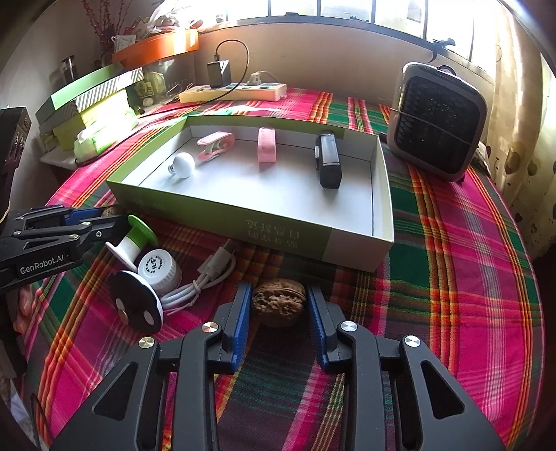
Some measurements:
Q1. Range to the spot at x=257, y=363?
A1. 0.102 m

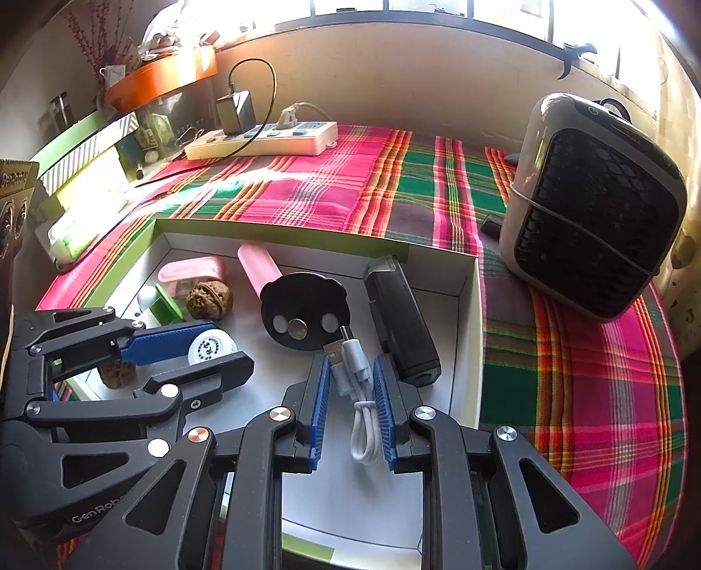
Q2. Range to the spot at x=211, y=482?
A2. 0.055 m

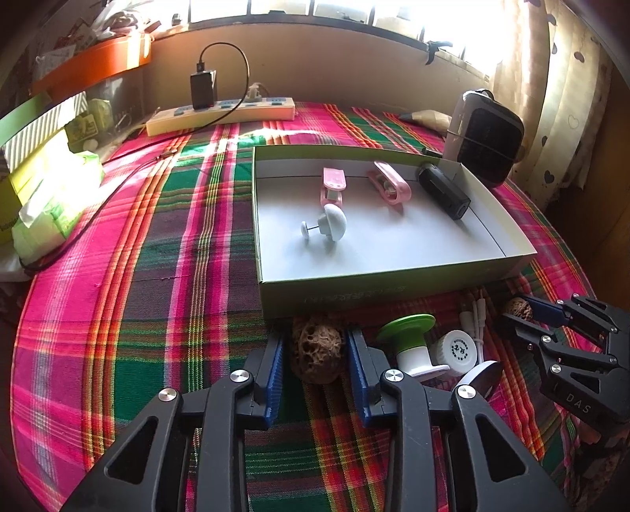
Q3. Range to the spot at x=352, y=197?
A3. 0.211 m

